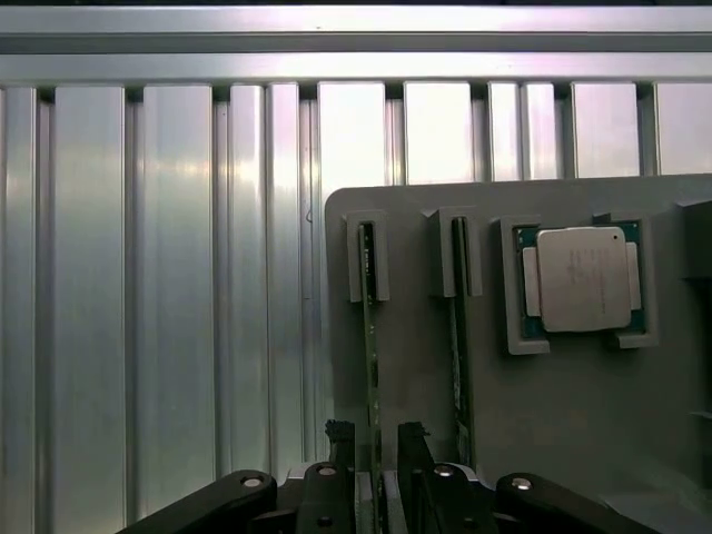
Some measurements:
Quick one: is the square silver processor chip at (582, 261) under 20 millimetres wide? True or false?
False
